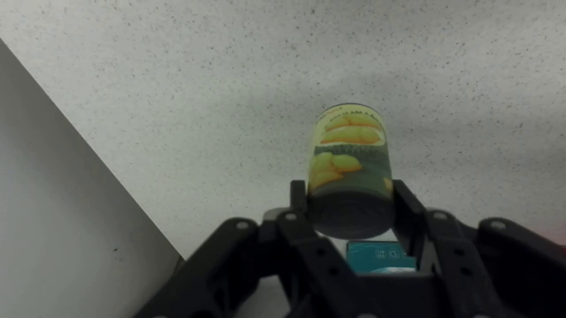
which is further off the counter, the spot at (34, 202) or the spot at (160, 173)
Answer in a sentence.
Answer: Of the spot at (34, 202) and the spot at (160, 173), the spot at (34, 202) is higher.
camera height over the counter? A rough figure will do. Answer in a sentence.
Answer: The lens's height over the counter is 24 cm.
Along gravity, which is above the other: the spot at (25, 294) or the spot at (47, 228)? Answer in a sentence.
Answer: The one that's higher is the spot at (25, 294).
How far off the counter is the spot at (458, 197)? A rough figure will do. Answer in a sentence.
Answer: Relative to the counter, the height of the spot at (458, 197) is 0 cm.
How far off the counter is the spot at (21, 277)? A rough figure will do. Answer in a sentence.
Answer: Measured up from the counter, the spot at (21, 277) is at 12 cm.
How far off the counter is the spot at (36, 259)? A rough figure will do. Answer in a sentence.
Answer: Measured up from the counter, the spot at (36, 259) is at 10 cm.
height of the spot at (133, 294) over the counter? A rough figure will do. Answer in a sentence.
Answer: Measured up from the counter, the spot at (133, 294) is at 7 cm.
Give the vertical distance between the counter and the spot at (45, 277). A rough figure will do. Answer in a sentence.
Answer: Relative to the counter, the height of the spot at (45, 277) is 11 cm.
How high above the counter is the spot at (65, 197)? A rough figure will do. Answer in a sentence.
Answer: Measured up from the counter, the spot at (65, 197) is at 2 cm.
